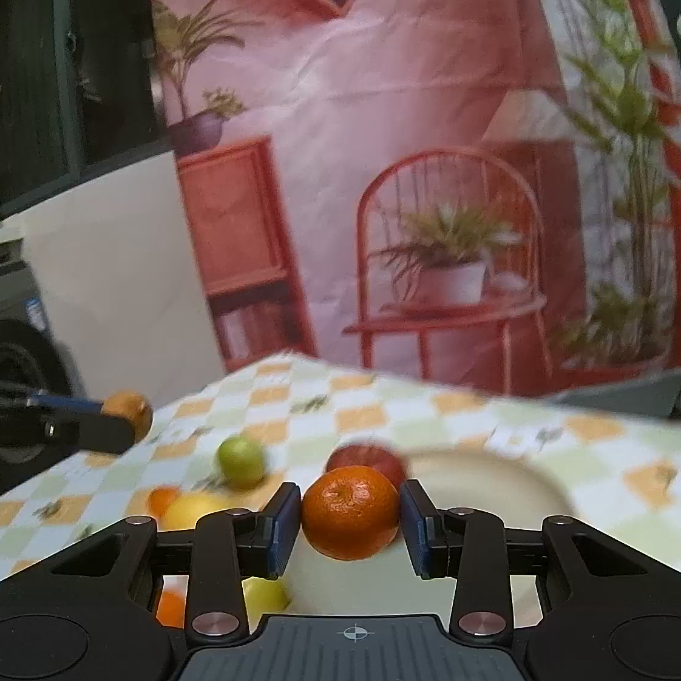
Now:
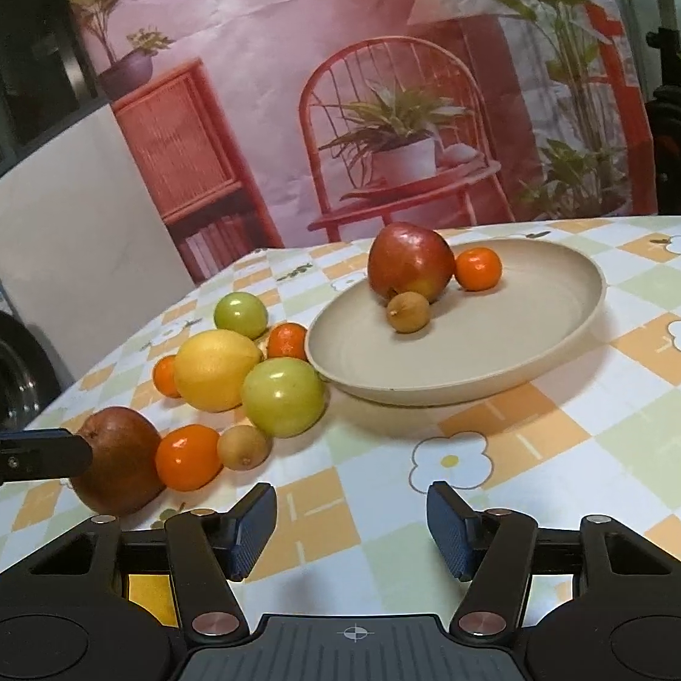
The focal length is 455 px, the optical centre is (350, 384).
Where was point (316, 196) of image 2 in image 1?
[357, 301]
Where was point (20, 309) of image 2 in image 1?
[54, 326]
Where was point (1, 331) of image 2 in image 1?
[31, 345]
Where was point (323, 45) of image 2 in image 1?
[394, 148]
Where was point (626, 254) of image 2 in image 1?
[625, 486]
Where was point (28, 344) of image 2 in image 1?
[53, 365]
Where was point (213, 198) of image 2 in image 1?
[257, 281]
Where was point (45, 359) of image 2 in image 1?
[67, 384]
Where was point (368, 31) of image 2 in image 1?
[441, 141]
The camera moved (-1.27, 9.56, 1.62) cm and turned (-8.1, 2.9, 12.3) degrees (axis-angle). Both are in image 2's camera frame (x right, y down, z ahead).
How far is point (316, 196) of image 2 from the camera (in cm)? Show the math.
In image 1: (357, 301)
Lens distortion: too large to triangulate
Depth ≈ 89.3 cm
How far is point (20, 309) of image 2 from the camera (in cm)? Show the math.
In image 1: (54, 326)
Lens distortion: too large to triangulate
Depth ≈ 113.3 cm
